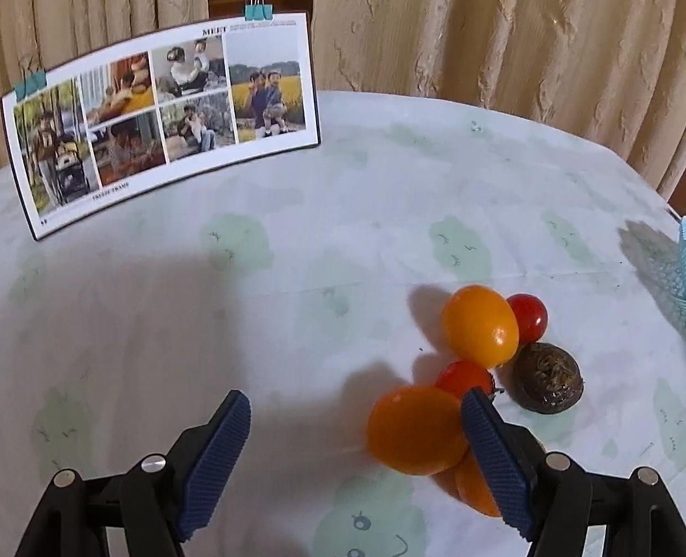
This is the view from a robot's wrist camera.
At what distance from the camera does the spot at pixel (536, 177) appear?
(A) 66.8 centimeters
(B) 32.9 centimeters
(C) 135.9 centimeters
(D) 16.2 centimeters
Answer: (B) 32.9 centimeters
What's the distance to the dark brown passion fruit at (548, 377) from the camera position?
(A) 35.0 centimeters
(B) 14.0 centimeters
(C) 55.4 centimeters
(D) 22.1 centimeters
Answer: (B) 14.0 centimeters
camera to the orange fruit at (417, 430) distance pls
(A) 11.3 centimeters
(B) 22.9 centimeters
Answer: (A) 11.3 centimeters
What depth would a depth sensor at the camera report for the photo board at (165, 115)?
(A) 47.3 centimeters
(B) 23.9 centimeters
(C) 12.1 centimeters
(D) 93.4 centimeters
Answer: (B) 23.9 centimeters
does the spot at pixel (448, 492) sit further than 6 centimeters away from the lens
(A) Yes
(B) No
Answer: (A) Yes
Measure the photo board at (165, 115) to the dark brown passion fruit at (548, 377), straight line.
(A) 63.6 centimeters
(B) 8.8 centimeters
(C) 17.1 centimeters
(D) 32.9 centimeters
Answer: (D) 32.9 centimeters
